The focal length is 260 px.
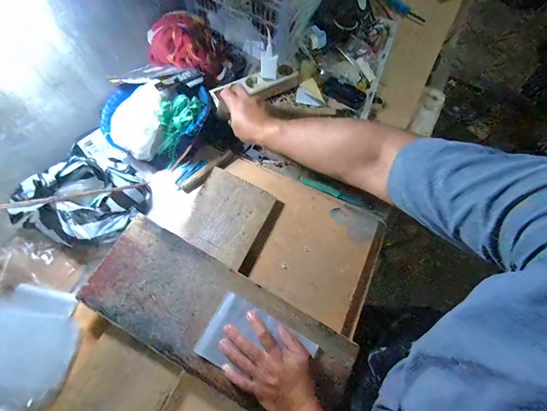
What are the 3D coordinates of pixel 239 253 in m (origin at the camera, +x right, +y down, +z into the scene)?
(-0.068, 0.096, 0.531)

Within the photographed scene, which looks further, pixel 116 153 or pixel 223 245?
pixel 116 153

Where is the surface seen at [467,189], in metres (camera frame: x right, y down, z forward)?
(0.179, -0.015, 0.244)

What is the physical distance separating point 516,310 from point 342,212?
1.347ft

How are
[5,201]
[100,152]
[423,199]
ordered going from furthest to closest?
[100,152] > [5,201] > [423,199]

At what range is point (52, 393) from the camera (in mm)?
450

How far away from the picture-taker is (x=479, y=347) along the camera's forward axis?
0.700 feet

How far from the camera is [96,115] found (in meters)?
0.592

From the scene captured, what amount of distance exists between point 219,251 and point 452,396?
0.407 metres

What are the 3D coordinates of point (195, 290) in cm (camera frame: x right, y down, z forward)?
(-14.2, 15.5, 47.9)

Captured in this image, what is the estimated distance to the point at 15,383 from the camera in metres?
0.457

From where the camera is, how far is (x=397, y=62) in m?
0.954

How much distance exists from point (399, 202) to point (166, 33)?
0.631 meters

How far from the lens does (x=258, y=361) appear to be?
16.68 inches

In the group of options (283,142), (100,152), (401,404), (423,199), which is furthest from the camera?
(100,152)

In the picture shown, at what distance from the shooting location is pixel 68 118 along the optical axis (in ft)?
1.796

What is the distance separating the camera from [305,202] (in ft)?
1.946

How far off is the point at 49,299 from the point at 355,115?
0.776 m

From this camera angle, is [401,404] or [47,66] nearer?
[401,404]

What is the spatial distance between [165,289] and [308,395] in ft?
0.951

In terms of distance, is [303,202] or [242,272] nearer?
[242,272]

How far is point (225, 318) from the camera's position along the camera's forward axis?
1.528 feet

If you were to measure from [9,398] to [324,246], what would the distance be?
2.040ft
